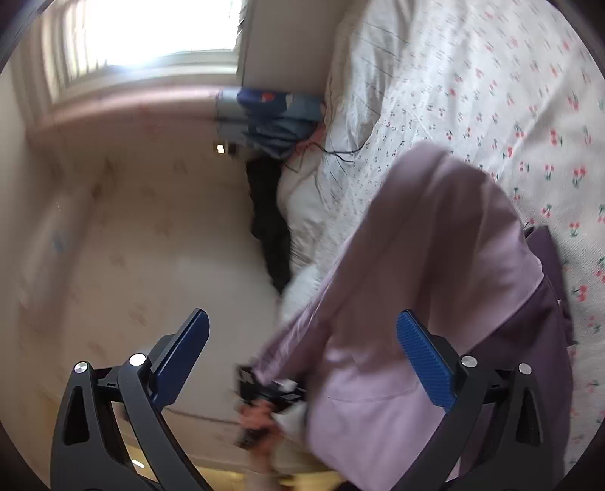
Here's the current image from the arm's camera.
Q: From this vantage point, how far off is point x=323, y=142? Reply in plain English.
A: It's about 87.4cm away.
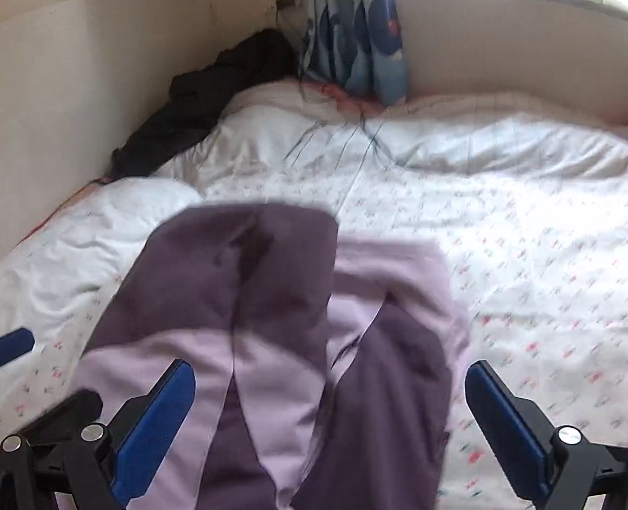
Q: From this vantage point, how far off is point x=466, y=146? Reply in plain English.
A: It's about 63.4cm away.
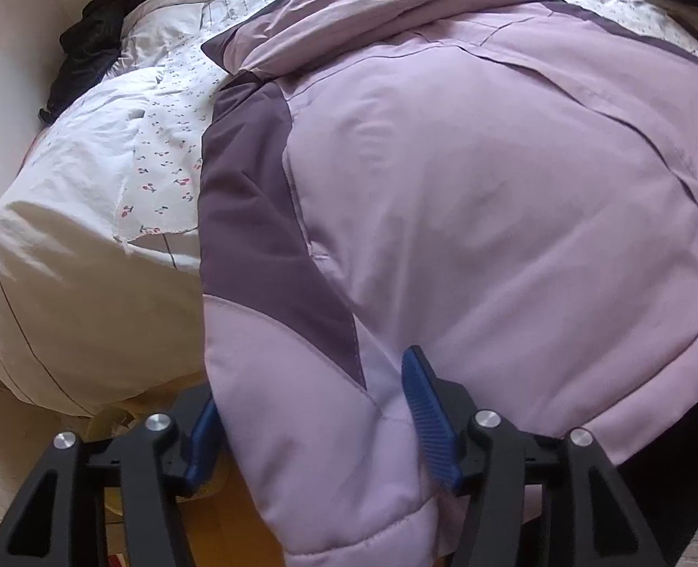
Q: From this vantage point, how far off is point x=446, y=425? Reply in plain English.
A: It's about 7.7cm away.
